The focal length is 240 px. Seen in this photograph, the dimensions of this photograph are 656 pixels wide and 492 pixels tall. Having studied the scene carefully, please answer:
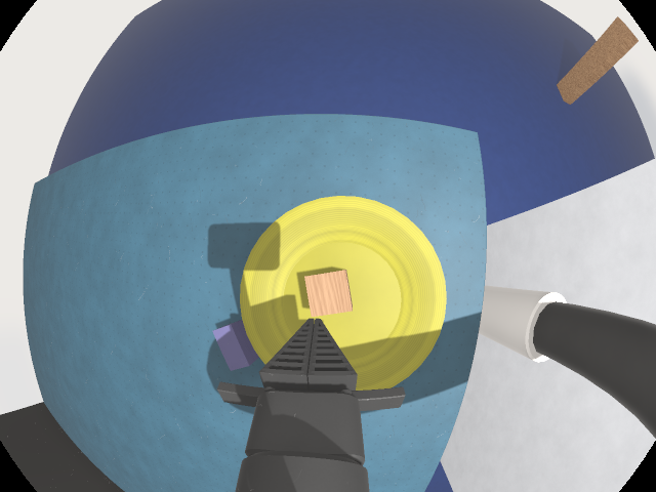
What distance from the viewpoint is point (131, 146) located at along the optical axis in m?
0.301

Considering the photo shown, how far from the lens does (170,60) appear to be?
1405mm

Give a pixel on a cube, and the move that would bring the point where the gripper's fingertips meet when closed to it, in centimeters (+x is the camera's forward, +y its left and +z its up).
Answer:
[329, 293], offset (4.9, -1.0, 1.3)

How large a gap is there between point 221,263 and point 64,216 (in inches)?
21.61

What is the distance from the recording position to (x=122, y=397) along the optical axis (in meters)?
0.259

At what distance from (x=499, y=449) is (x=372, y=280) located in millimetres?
733

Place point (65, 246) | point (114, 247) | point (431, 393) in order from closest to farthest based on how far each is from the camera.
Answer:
1. point (431, 393)
2. point (114, 247)
3. point (65, 246)

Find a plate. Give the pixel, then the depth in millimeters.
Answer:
(377, 283), 233 millimeters

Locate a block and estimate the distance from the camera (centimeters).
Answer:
[235, 345], 21.8 centimeters

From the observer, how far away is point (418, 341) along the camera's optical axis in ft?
0.702

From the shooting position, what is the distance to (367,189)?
24.7 cm

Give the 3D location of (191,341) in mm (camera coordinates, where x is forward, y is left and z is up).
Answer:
(252, 176, -123)

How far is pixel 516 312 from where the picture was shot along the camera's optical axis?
0.227 meters

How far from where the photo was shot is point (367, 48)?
1178 mm

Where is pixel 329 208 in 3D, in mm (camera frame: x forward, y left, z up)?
(235, -2, 37)

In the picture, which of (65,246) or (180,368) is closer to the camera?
(180,368)

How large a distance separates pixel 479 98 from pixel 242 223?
1.596 m

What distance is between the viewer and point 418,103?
110.4 centimetres

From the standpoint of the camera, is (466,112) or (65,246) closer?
(65,246)

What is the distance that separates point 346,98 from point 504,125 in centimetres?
98.9
